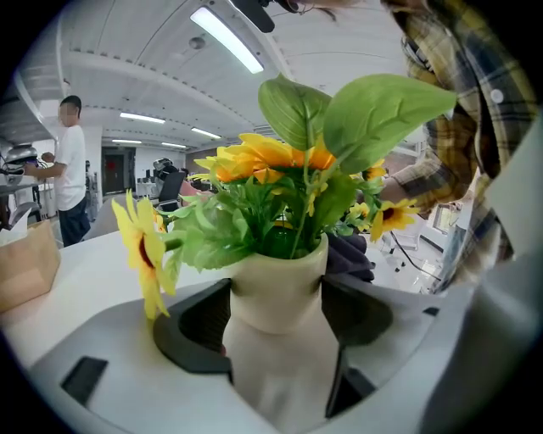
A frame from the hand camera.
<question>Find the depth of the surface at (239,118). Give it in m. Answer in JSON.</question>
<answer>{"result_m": 3.317}</answer>
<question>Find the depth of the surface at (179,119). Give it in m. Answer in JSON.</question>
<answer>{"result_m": 2.970}</answer>
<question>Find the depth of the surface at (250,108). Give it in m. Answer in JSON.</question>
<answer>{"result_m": 2.826}</answer>
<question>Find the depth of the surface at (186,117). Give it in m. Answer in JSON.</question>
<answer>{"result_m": 2.960}</answer>
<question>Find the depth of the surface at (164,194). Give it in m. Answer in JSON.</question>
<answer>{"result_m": 1.397}</answer>
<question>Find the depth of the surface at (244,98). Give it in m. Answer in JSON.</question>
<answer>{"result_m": 2.397}</answer>
